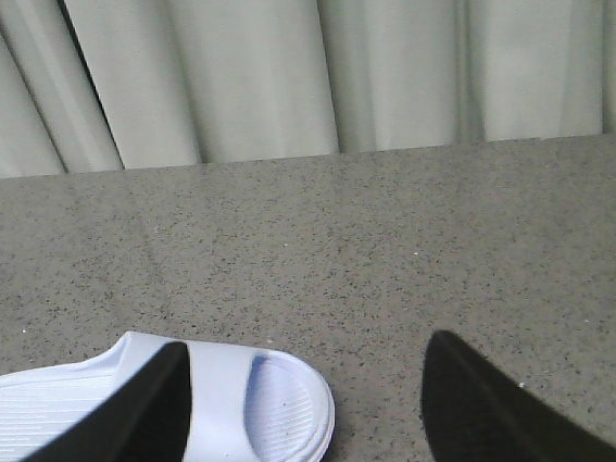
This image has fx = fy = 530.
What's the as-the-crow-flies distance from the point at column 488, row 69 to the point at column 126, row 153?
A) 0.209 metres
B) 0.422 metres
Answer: B) 0.422 metres
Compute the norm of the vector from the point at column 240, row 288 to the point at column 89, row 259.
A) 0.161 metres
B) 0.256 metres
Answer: A) 0.161 metres
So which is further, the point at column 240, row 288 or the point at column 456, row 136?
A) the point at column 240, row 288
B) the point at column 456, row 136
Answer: B) the point at column 456, row 136
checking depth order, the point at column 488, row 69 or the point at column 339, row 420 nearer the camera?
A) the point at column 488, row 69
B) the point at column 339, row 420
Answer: B) the point at column 339, row 420
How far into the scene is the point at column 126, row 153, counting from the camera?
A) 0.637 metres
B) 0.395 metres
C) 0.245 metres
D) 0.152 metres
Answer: A) 0.637 metres
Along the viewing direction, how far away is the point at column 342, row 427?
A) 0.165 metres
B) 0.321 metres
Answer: B) 0.321 metres
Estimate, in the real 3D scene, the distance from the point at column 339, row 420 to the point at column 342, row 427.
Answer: 0.006 metres
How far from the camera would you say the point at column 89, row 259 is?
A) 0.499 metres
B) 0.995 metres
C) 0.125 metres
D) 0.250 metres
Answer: A) 0.499 metres
